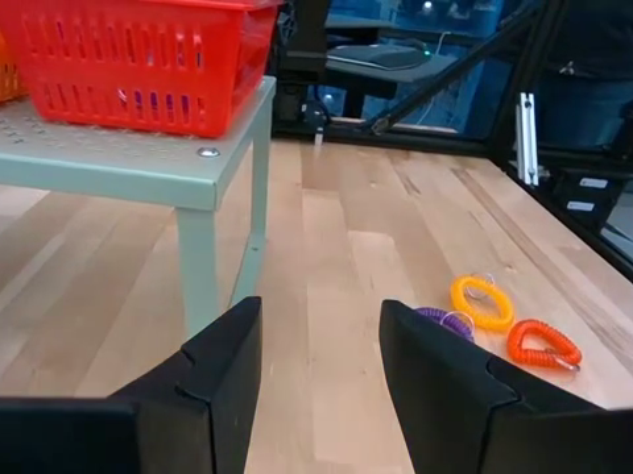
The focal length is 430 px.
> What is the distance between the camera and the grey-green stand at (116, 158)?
The camera is separated from the grey-green stand at (116, 158) by 165 millimetres.
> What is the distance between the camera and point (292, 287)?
The camera is separated from point (292, 287) by 381 millimetres.
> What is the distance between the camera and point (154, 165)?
The camera is separated from point (154, 165) by 165 millimetres.
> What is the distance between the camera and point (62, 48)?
The camera is separated from point (62, 48) by 170 millimetres.
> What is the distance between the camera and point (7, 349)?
The camera is separated from point (7, 349) by 274 millimetres.
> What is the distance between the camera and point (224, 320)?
The camera is separated from point (224, 320) by 88 millimetres.
